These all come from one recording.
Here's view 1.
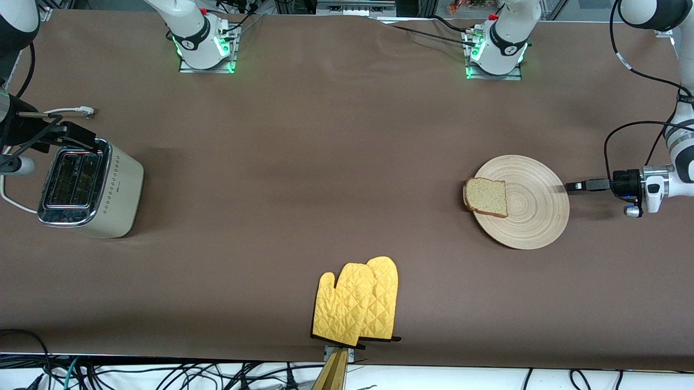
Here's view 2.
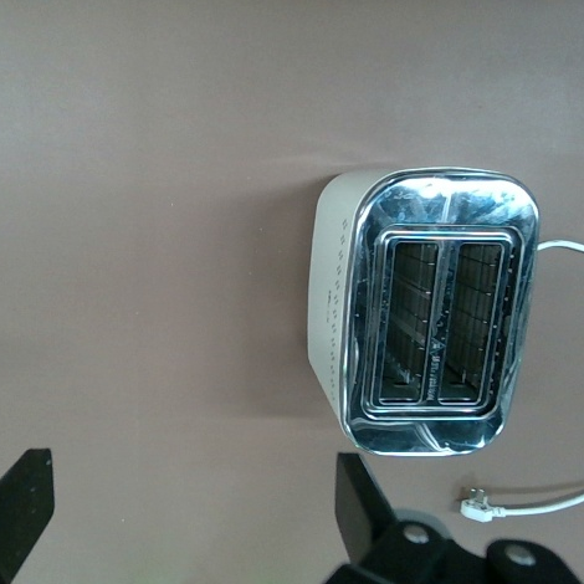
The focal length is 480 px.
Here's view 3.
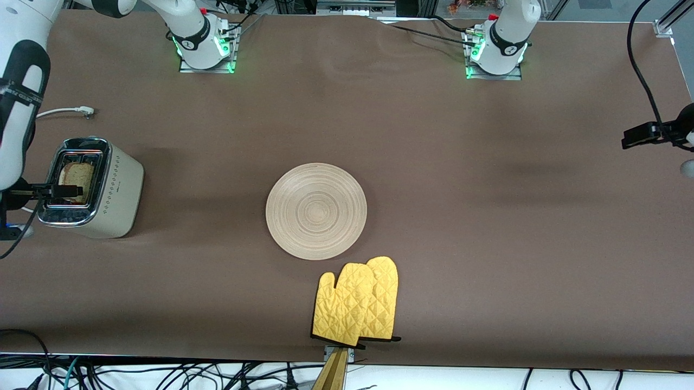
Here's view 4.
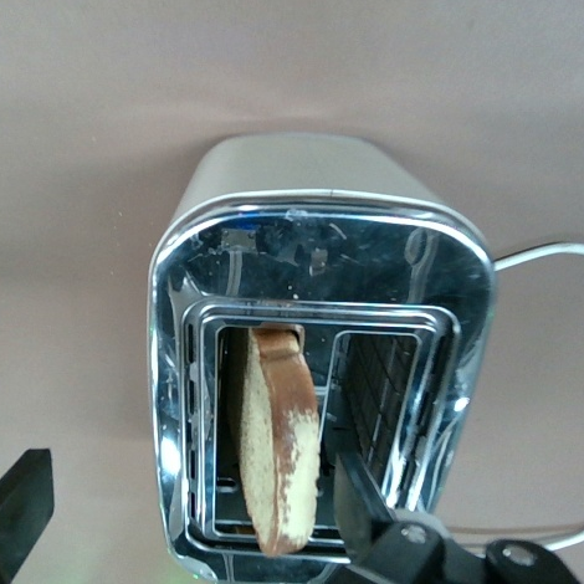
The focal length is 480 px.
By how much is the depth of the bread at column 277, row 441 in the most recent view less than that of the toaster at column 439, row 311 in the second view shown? 8.1in.
